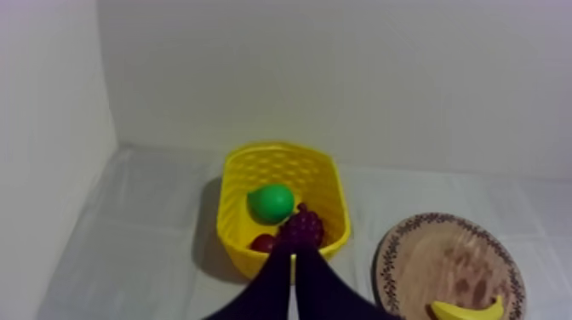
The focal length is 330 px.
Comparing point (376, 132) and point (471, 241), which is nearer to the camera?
point (471, 241)

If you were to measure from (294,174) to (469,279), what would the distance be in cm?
38.1

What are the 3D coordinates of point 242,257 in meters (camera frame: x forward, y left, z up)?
(0.415, 0.057, -0.123)

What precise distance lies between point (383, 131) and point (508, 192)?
378 mm

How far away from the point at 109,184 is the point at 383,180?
573 mm

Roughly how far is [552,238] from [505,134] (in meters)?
0.282

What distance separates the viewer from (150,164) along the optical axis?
65.5cm

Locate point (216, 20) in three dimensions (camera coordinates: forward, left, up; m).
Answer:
(0.534, 0.122, 0.252)

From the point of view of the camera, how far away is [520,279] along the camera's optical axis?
0.492 meters

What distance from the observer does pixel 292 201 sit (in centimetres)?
55.8

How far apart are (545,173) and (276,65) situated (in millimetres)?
792

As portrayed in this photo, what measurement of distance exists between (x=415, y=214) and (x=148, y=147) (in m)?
0.585

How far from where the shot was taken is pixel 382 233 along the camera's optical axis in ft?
1.905

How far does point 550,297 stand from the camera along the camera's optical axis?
463 mm

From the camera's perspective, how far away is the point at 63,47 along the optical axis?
0.430m

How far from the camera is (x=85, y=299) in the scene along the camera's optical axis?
1.377ft

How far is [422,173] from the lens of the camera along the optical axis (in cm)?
71.4

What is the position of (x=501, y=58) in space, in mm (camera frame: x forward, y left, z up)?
(547, -444, 215)

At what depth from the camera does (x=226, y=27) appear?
0.542 meters
